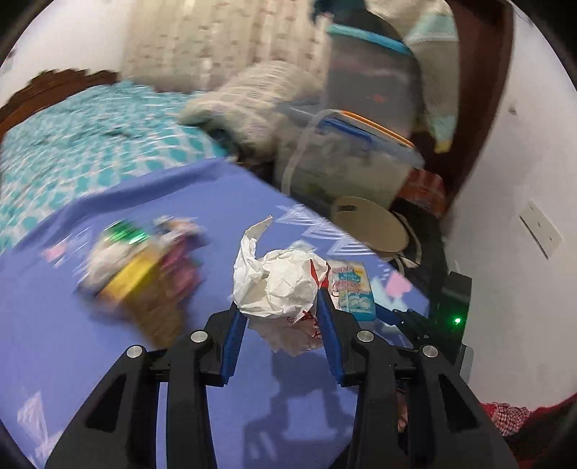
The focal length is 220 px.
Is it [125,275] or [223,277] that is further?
[223,277]

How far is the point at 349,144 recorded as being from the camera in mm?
558

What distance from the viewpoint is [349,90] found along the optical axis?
51.8 centimetres

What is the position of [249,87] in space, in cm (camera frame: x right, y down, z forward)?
(-12.6, -57.3, 66.8)

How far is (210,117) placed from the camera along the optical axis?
637 millimetres

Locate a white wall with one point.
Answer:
[512,217]

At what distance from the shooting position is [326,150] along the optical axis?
599 mm

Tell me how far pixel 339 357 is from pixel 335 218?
0.548 meters

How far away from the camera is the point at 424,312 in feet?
1.030

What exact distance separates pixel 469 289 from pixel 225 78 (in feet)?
5.272

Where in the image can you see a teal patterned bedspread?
(72, 152)

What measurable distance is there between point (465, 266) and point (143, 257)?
3.868 ft

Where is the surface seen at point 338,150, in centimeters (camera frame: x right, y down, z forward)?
(15.8, -26.5, 58.4)

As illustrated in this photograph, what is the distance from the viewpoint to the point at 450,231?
3.377 ft

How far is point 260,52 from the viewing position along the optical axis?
0.956 metres

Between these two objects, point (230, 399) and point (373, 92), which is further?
point (373, 92)

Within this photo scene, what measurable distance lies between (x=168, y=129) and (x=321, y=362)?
85.8 cm

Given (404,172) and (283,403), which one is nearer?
(283,403)

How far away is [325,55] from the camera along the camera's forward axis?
869mm

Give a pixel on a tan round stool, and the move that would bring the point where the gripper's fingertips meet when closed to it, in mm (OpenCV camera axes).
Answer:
(371,224), offset (255, -88, 468)

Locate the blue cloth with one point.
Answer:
(90,354)
